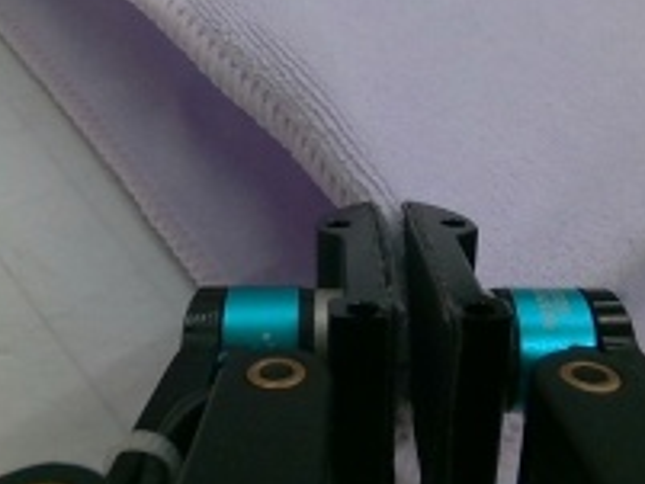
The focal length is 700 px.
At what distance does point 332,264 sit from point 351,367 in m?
0.019

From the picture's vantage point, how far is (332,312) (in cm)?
7.9

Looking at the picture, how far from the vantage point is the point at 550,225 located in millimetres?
159

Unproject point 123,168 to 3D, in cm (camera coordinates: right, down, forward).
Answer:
(-3.9, -1.4, 13.6)

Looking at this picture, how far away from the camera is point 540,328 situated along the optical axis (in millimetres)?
80

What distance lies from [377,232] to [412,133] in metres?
0.070

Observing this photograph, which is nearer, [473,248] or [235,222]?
[473,248]

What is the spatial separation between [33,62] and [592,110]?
5.50 inches

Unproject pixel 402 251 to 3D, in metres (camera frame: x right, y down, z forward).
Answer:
(0.012, 0.001, 0.101)

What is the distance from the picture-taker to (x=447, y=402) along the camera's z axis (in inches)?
3.09

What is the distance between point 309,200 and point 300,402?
0.066 metres

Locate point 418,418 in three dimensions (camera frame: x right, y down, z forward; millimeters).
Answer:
(12, 22, 88)

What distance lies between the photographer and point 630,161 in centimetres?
17.9

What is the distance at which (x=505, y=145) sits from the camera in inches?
6.66

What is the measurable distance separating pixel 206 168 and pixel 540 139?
0.289 feet

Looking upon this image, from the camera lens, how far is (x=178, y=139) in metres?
0.136

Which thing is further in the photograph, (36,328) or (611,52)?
(611,52)

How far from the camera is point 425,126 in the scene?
6.45 inches

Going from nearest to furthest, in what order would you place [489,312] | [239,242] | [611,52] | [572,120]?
[489,312]
[239,242]
[572,120]
[611,52]

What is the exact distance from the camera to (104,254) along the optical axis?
0.134 m

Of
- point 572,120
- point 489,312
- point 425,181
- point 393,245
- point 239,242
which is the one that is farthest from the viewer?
point 572,120

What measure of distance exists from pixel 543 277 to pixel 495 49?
2.94 inches
